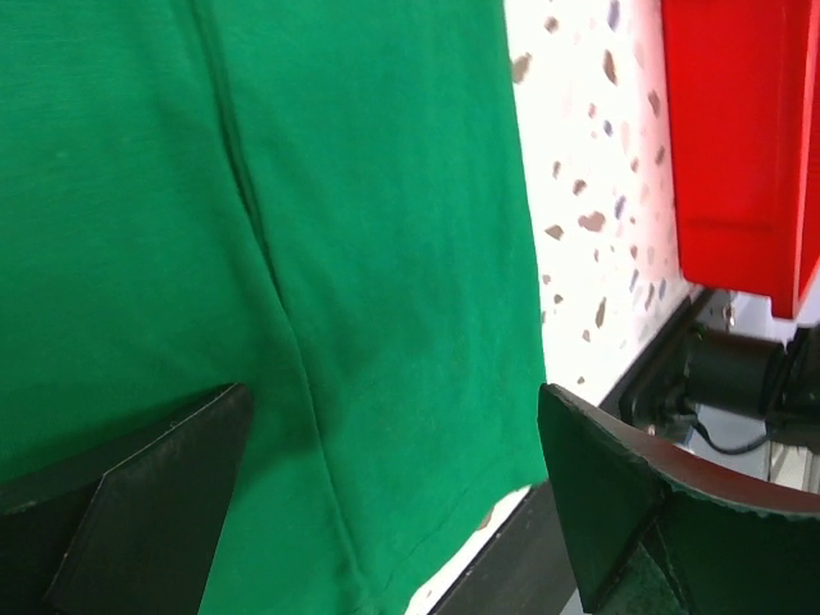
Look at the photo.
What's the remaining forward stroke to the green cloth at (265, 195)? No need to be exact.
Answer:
0.04 metres forward.
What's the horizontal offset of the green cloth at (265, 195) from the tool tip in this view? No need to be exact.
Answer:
Best guess: 0.03 metres left.
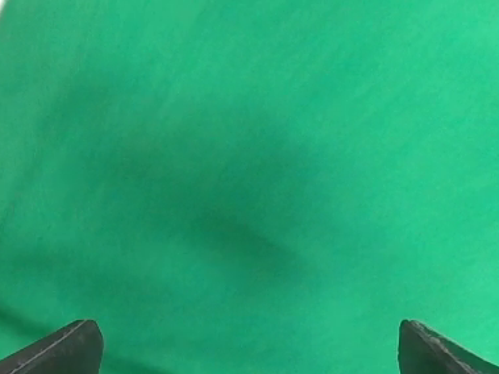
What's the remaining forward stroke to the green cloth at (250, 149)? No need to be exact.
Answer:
0.06 metres forward.
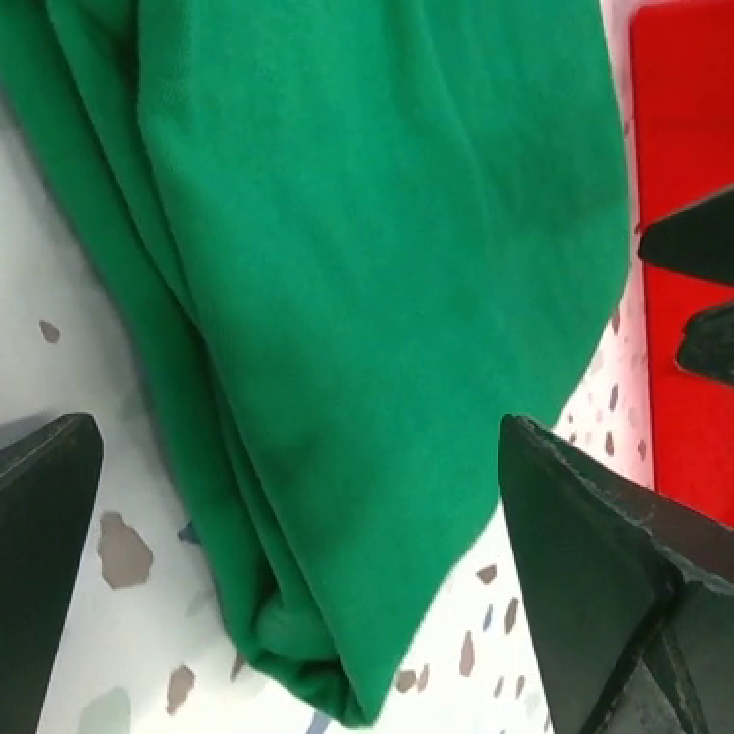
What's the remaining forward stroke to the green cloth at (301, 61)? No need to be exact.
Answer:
0.05 metres forward.
